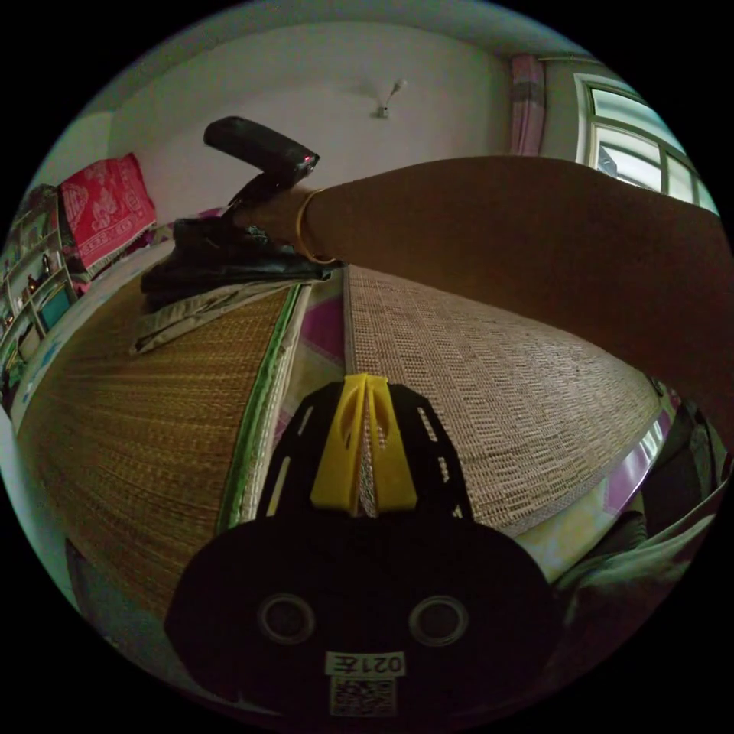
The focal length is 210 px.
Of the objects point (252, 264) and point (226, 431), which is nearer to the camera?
point (226, 431)

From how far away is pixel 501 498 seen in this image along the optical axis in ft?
0.66

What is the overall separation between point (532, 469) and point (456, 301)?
16.67 inches

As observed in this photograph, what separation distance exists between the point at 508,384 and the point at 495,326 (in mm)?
188

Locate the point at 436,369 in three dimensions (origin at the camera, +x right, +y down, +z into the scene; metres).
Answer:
(0.102, -0.010, 0.334)

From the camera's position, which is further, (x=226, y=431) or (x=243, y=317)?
(x=243, y=317)

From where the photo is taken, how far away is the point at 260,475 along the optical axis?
19.7cm

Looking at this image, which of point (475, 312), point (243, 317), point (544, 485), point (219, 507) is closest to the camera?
point (219, 507)

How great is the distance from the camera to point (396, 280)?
0.53 m

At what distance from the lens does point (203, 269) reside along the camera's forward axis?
1.140ft

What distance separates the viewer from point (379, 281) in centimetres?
54.0

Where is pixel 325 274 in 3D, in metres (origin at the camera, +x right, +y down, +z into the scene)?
(-0.116, -0.253, 0.500)

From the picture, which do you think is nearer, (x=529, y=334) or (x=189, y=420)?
(x=189, y=420)

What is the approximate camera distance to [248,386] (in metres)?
0.27

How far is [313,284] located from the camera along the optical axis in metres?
0.52

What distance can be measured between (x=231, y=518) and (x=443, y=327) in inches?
17.78

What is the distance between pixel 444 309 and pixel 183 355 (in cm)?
54.3

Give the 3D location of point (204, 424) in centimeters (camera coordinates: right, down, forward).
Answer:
(-20.7, 6.0, 21.7)

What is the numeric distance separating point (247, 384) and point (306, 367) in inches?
3.82

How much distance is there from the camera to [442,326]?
42.1 centimetres

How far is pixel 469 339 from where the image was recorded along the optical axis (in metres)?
0.40

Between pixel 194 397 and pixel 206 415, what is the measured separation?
44 mm

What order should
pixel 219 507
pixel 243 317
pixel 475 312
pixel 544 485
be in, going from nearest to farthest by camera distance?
pixel 219 507
pixel 544 485
pixel 243 317
pixel 475 312
